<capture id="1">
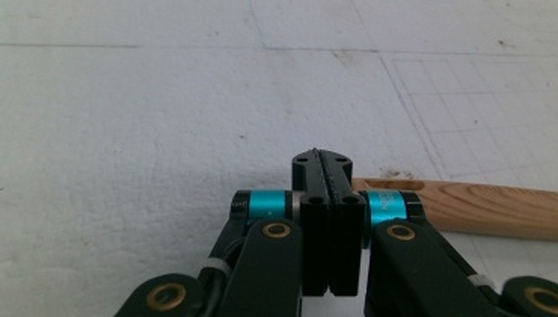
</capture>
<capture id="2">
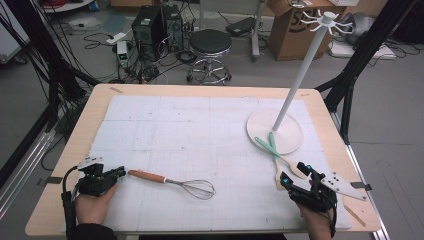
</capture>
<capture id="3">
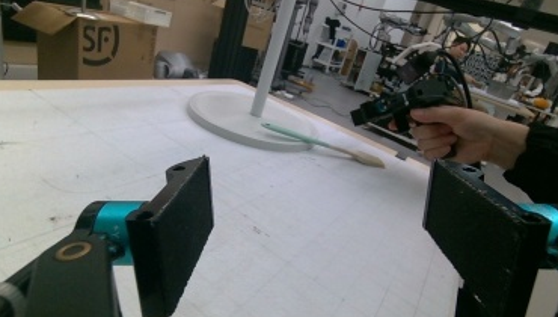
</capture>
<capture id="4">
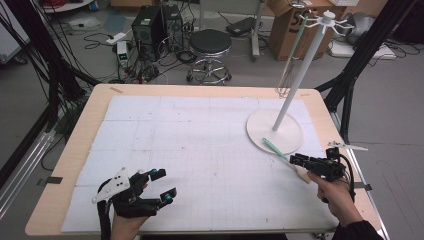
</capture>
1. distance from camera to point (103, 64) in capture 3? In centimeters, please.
176.3cm
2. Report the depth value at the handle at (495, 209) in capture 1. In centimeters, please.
12.0cm
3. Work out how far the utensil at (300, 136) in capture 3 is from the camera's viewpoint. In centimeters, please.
48.4cm
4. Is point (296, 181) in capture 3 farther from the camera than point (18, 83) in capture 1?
Yes
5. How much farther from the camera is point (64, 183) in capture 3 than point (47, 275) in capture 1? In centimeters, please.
17.6cm
